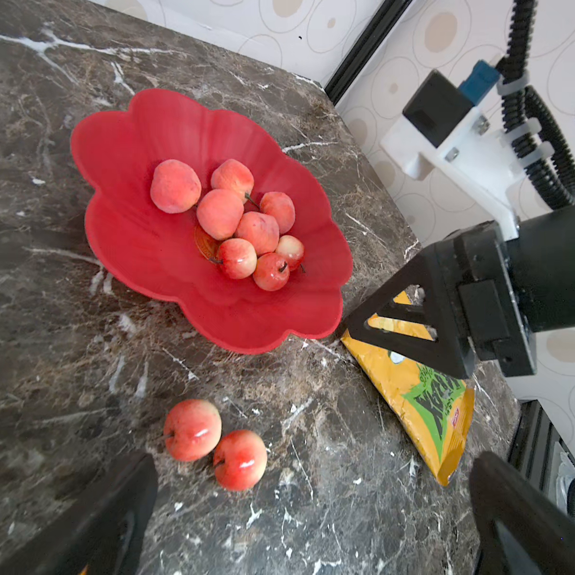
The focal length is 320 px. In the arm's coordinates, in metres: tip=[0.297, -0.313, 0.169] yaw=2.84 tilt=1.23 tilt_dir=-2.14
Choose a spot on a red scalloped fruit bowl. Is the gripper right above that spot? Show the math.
Red scalloped fruit bowl: at (134, 238)
Spot straight below the gripper: (159, 516)
Error right in the image ≈ -0.072 m
Error up in the image ≈ 0.163 m
Image right, in the arm's axes = (cos(yaw), sin(yaw)) = (cos(2.84), sin(2.84)) = (-0.955, 0.297)
Image up, in the arm's axes = (-sin(yaw), cos(yaw)) = (-0.297, -0.955)
Move = error right × image right + error up × image up = -0.072 × (-0.955, 0.297) + 0.163 × (-0.297, -0.955) = (0.020, -0.177) m
Goal = tip + move = (0.297, -0.313) + (0.020, -0.177) = (0.317, -0.490) m
Distance to move = √(0.020² + (-0.177)²) = 0.178 m
Lined up (within 0.02 m)? 0.178 ≥ 0.02, so no
